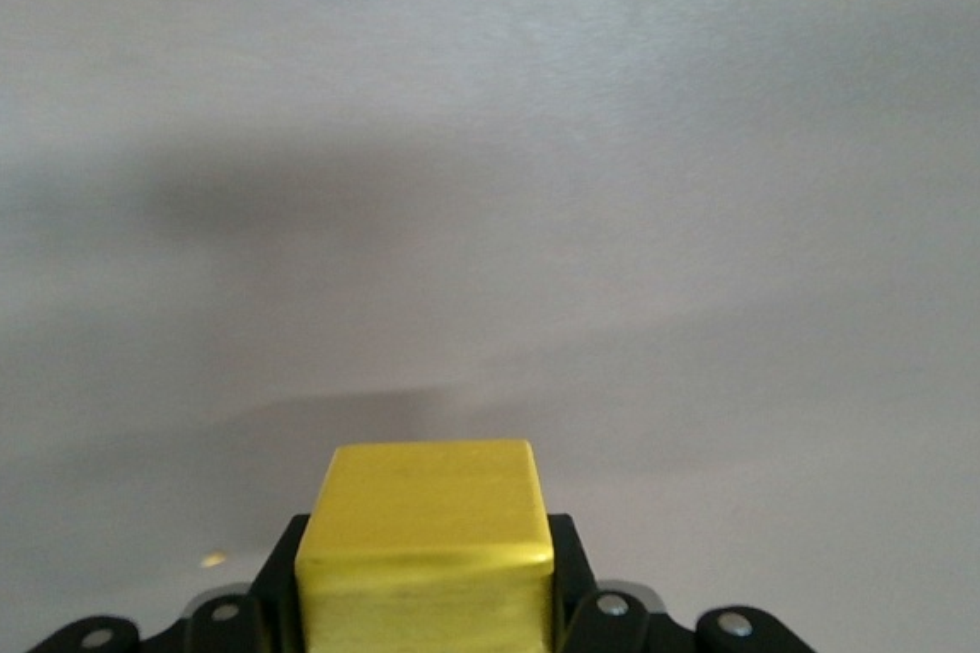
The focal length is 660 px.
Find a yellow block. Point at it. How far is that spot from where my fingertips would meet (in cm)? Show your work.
Where the fingertips would meet: at (432, 544), depth ≈ 16.4 cm
Yellow block: at (425, 553), depth ≈ 13.0 cm
Ahead = object depth − fingertip depth = 13.0 − 16.4 = -3.4 cm
Right of the fingertips ≈ 0.1 cm
Down from the fingertips ≈ -1.1 cm
Straight-line distance = √(ahead² + right² + down²) = √((-3.4)² + 0.1² + (-1.1)²) = 3.6 cm
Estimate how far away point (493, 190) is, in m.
0.210
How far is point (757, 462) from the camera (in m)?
0.249
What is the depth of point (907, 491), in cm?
26.1
